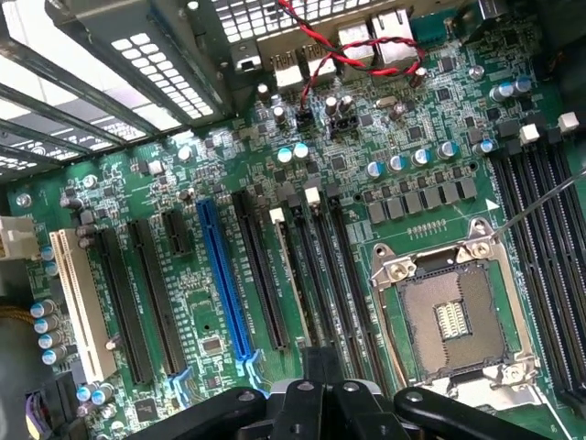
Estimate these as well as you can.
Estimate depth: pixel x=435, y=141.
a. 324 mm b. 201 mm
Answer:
b. 201 mm
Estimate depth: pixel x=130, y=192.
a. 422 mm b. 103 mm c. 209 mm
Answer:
c. 209 mm
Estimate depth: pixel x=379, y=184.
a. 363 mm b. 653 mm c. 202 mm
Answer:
c. 202 mm
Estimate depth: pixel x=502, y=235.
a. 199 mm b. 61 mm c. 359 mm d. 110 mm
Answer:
a. 199 mm
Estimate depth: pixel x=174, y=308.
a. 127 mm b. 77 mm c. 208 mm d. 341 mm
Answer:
c. 208 mm
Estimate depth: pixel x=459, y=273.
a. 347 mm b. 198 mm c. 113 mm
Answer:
b. 198 mm
